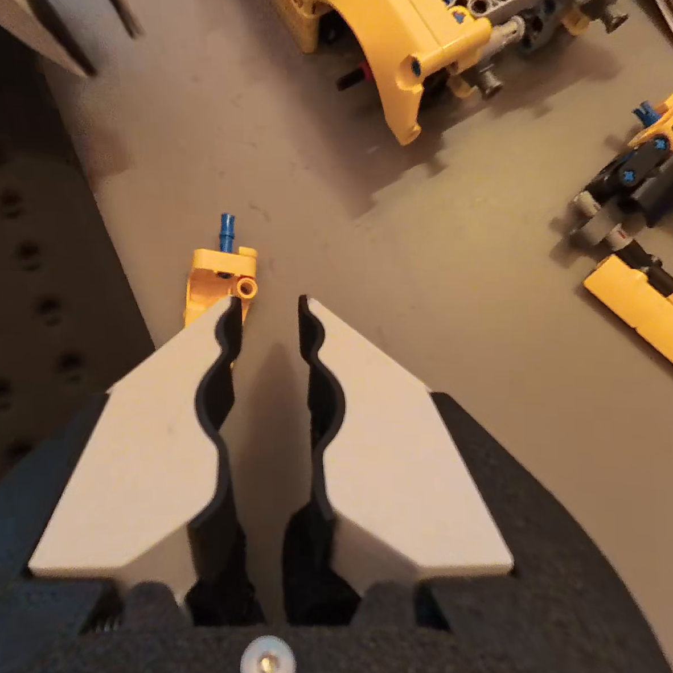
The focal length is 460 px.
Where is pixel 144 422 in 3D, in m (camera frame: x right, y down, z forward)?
(-0.037, 0.016, 0.083)

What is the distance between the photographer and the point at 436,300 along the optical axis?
0.591 feet

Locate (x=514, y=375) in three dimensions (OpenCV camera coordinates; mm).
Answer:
(63, 14, 178)

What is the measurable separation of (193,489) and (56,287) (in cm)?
11.5

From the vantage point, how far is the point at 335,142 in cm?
18.8

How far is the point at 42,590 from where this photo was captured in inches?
2.17

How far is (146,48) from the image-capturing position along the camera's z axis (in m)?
0.187

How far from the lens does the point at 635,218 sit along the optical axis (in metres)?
0.191

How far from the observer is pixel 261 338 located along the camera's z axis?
17.1 centimetres

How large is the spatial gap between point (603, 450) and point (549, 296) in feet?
0.189

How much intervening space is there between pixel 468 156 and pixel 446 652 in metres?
0.179

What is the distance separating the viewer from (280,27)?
0.637 feet

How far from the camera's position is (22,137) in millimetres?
158

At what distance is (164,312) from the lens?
17.0 centimetres

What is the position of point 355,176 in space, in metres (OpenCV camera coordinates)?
(0.006, -0.063, 0.186)
